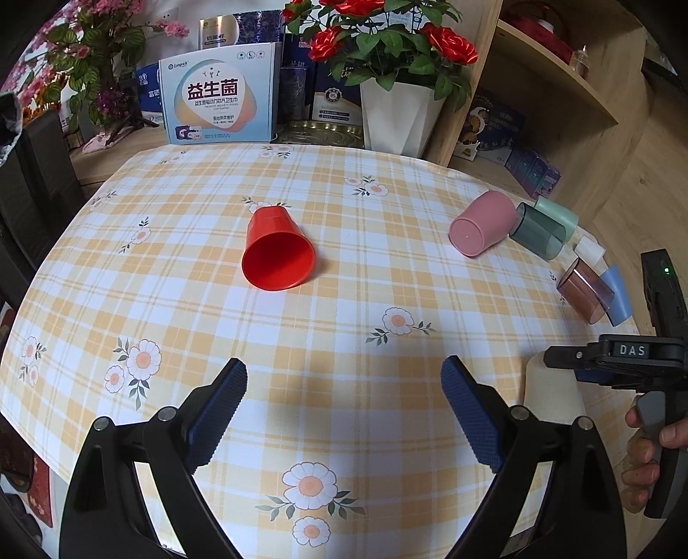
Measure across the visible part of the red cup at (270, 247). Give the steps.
Real span: about 6.5 cm
Endpoints: (245, 242), (317, 256)
Span in the image = sqrt((317 - 245)^2 + (256 - 242)^2) = 73 px
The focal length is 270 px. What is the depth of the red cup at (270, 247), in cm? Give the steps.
Distance from the camera = focal length * real span / span in the image = 270 * 6.5 / 73 = 24.0 cm
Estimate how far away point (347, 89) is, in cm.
55.5
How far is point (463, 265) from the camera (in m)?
0.32
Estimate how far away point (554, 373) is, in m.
0.18
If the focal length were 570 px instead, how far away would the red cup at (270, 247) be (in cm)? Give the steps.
Distance from the camera = focal length * real span / span in the image = 570 * 6.5 / 73 = 50.8 cm
